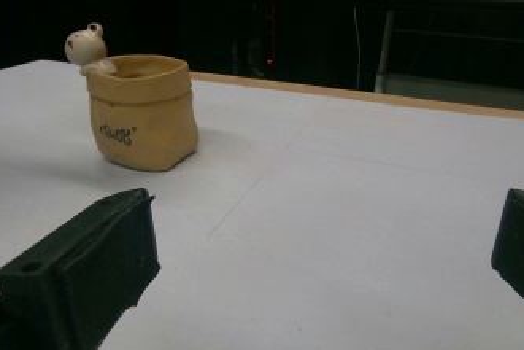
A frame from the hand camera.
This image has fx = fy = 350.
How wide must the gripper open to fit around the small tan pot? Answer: 0.079 m
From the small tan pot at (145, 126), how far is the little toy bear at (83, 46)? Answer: 0.067 m
